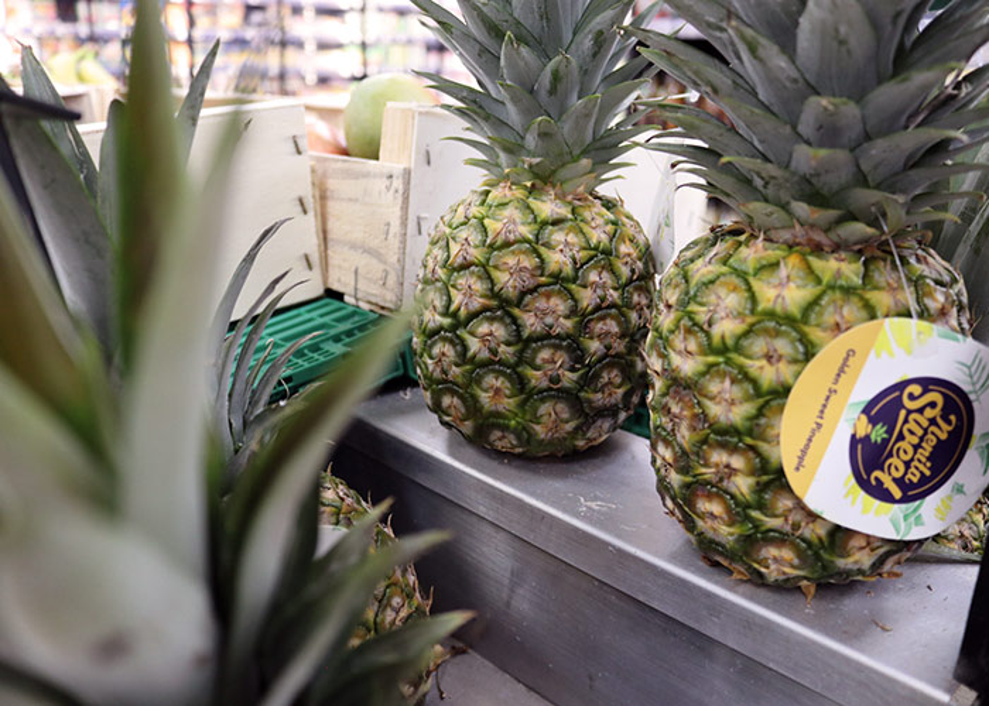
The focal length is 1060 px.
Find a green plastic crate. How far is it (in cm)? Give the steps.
Position in the image: (321, 345)
Opposite edges: (253, 356), (410, 333)
Size in pixels = √((410 − 253)² + (356 − 333)²) = 159 px
Physical size ≈ 10.4 cm
Depth = focal length × physical size ÷ size in pixels = 1060 × 10.4 ÷ 159 = 69.3 cm
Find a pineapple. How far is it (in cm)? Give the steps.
Position in the image: (259, 432)
Opposite edges: (221, 301), (424, 695)
Size in pixels = √((424 − 221)² + (695 − 301)²) = 443 px
Physical size ≈ 21.0 cm
Depth = focal length × physical size ÷ size in pixels = 1060 × 21.0 ÷ 443 = 50.2 cm
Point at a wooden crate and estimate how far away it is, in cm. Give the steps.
Position in the image: (424, 191)
Opposite edges: (320, 213), (695, 196)
Size in pixels = √((695 − 320)² + (213 − 196)²) = 375 px
Physical size ≈ 25.4 cm
Depth = focal length × physical size ÷ size in pixels = 1060 × 25.4 ÷ 375 = 71.8 cm
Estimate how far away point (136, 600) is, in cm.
30.8
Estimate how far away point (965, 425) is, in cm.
45.5
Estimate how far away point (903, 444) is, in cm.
45.3
